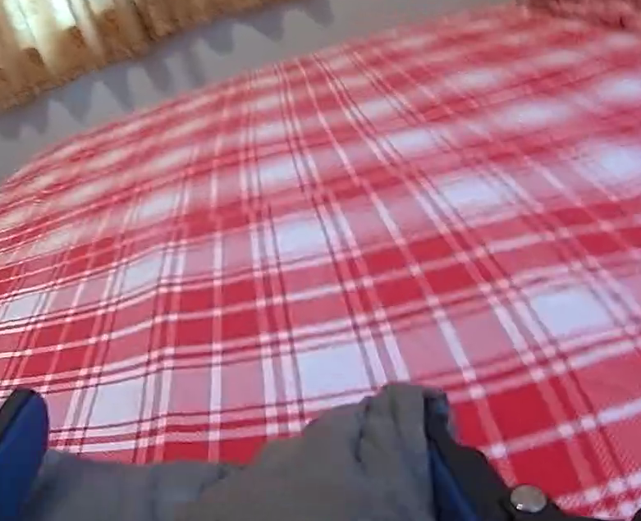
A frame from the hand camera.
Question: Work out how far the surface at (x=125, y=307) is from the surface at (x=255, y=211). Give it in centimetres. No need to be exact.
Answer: 17 cm

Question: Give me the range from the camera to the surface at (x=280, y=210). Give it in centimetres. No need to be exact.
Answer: 53 cm

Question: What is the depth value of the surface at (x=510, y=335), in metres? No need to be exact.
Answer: 0.31 m

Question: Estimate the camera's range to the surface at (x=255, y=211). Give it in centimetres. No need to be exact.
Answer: 54 cm

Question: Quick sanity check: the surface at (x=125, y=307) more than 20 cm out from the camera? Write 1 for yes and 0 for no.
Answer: 1

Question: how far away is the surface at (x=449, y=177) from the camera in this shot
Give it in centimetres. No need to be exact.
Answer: 49 cm

